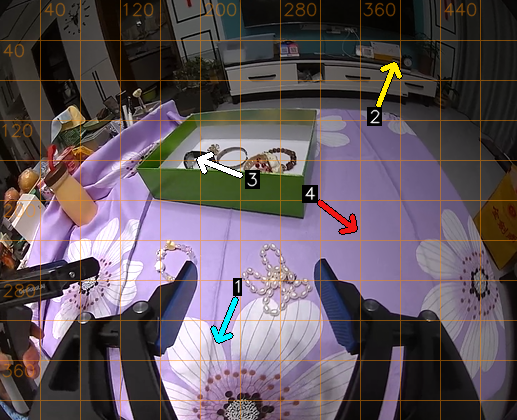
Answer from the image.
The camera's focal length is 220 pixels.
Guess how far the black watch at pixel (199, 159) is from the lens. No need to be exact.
425mm.

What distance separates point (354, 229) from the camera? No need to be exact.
265mm.

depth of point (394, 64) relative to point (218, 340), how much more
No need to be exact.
1127mm.

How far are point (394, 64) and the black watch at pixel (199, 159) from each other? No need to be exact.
2040mm.

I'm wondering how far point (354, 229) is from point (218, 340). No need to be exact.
216mm.

